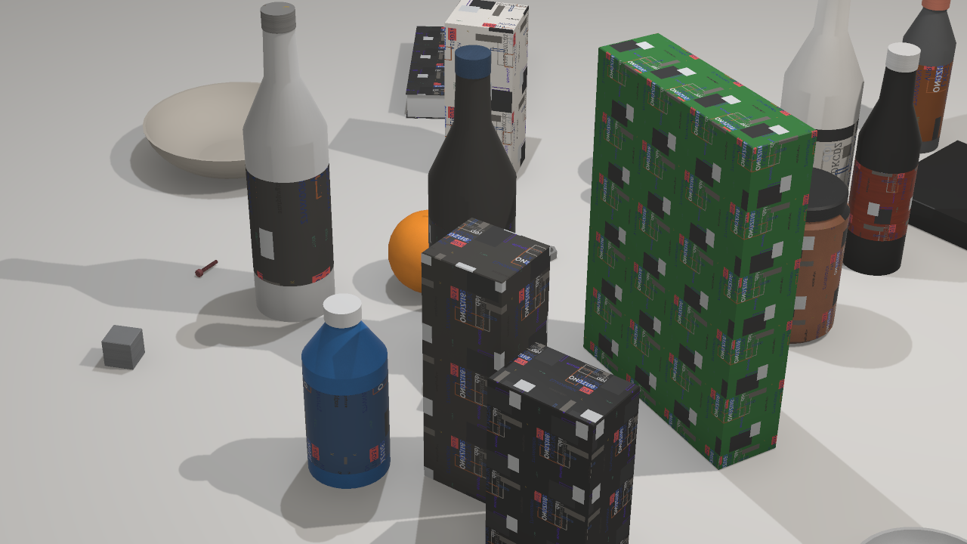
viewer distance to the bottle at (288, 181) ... 1.45 metres.
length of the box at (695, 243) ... 0.32 metres.
